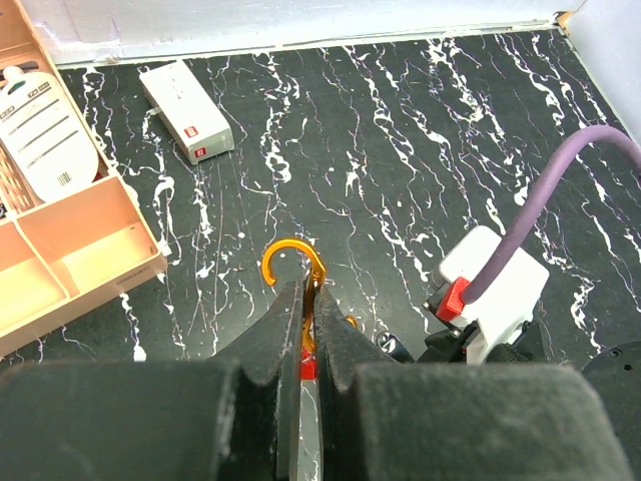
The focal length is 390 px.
<question>What's the z-distance of the small white box from the camera? Give it in m.</question>
<answer>0.422m.</answer>
<question>Check whether the width of the small white box is under 0.1m. Return a boolean.</question>
<answer>True</answer>
<question>Longest visible extent of the small white box? Give it in m.</question>
<answer>0.118m.</answer>
